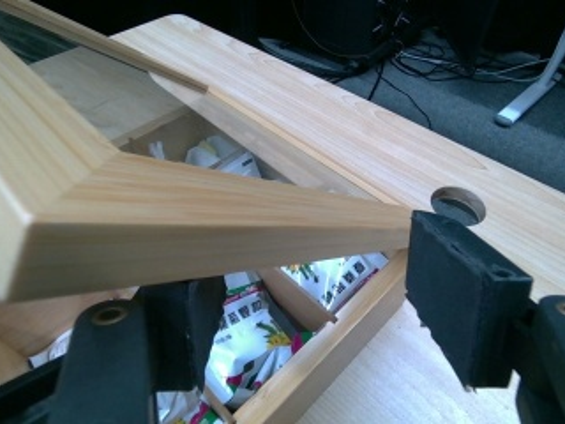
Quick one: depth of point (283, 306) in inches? About 9.3 in from the camera.
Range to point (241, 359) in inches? 7.7 in or so.
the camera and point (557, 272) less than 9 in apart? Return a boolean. False
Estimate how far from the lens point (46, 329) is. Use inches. Point (46, 329) sits about 9.7 in away.
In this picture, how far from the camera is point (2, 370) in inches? It's 7.7 in away.
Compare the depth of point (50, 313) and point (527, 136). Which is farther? point (527, 136)
